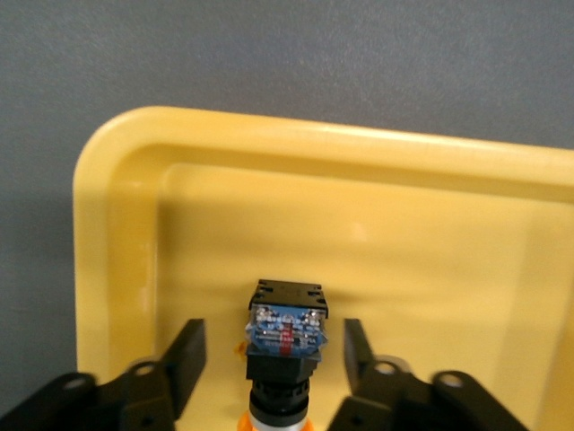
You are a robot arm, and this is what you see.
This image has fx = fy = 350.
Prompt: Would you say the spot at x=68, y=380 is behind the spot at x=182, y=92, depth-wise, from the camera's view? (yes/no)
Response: No

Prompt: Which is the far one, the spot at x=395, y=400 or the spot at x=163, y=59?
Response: spot at x=163, y=59

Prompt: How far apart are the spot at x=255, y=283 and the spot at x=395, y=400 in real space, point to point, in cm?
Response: 9.7

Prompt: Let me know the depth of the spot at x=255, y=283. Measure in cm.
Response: 18.0

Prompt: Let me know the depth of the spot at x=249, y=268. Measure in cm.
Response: 17.8

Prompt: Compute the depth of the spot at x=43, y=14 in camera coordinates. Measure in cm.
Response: 15.7

